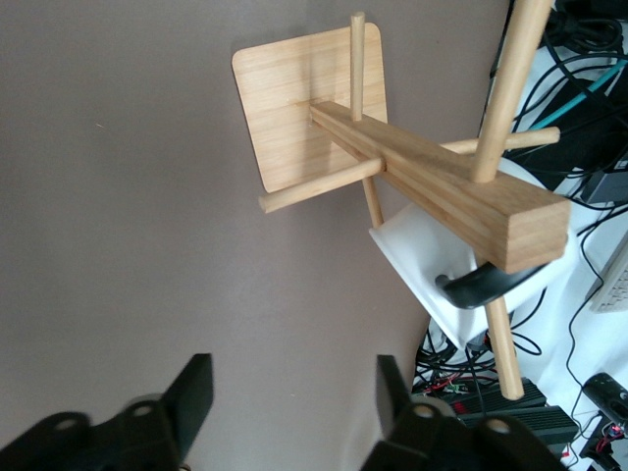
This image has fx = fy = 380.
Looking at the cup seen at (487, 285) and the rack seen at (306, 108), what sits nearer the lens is the cup.
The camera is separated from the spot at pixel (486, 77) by 470 millimetres.
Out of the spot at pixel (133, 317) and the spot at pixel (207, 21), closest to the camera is the spot at pixel (207, 21).
